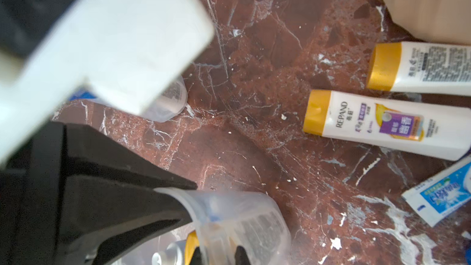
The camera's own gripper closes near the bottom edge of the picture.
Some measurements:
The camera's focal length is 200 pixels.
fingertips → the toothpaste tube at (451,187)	20.2 centimetres
